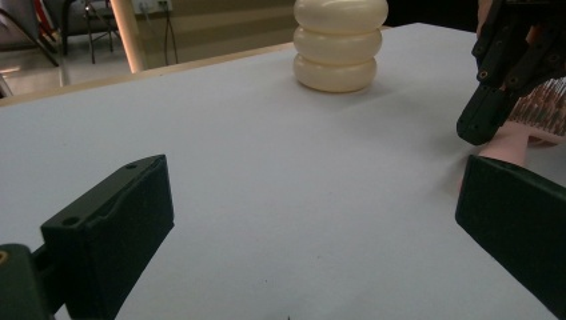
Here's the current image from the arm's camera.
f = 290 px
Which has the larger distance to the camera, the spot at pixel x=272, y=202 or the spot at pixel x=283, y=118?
the spot at pixel x=283, y=118

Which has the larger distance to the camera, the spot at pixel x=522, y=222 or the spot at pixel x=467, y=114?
the spot at pixel x=467, y=114

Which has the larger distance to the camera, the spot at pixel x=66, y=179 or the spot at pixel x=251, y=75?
the spot at pixel x=251, y=75

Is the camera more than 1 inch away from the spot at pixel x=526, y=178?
yes

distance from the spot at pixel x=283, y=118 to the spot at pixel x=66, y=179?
roughly 7.5 inches

